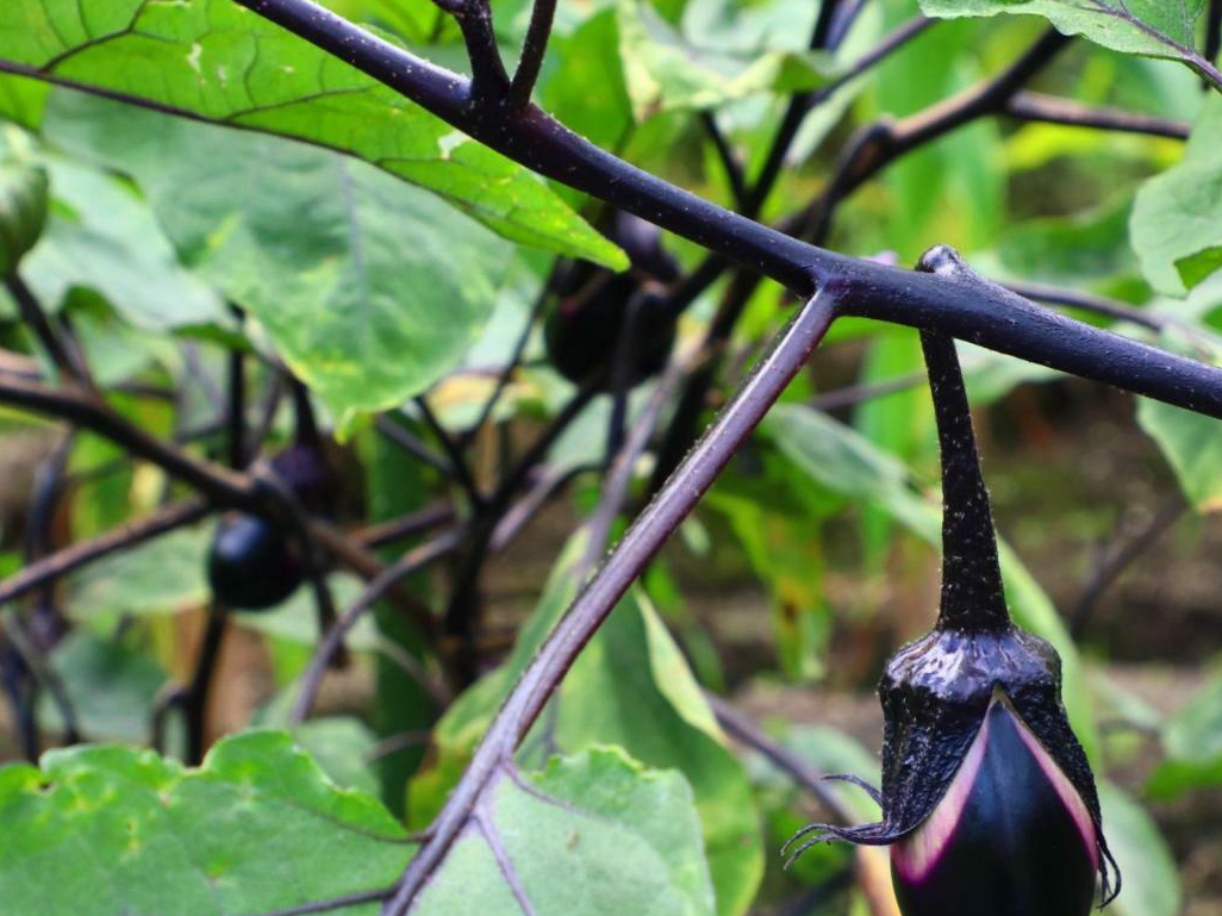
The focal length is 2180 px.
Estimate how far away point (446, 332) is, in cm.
60.3
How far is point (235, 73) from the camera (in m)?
0.479
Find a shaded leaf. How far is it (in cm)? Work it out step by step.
Pixel: (311, 234)
Edge pixels: (54, 101), (471, 341)
Size in pixels = √((471 - 54)² + (341 - 101)²) = 481 px
Real size ≈ 13.3 cm
Distance from the camera = focal length · real size / size in pixels = 2180 · 13.3 / 481 = 60.3 cm
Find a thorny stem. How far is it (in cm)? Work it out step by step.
Pixel: (961, 503)
Edge pixels: (939, 334), (979, 629)
Size in pixels = √((979 - 939)² + (629 - 334)²) = 298 px
Real size ≈ 6.0 cm
Distance from the camera = focal length · real size / size in pixels = 2180 · 6.0 / 298 = 43.9 cm
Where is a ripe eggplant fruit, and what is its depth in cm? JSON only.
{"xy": [979, 758], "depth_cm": 43.4}
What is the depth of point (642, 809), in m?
0.481
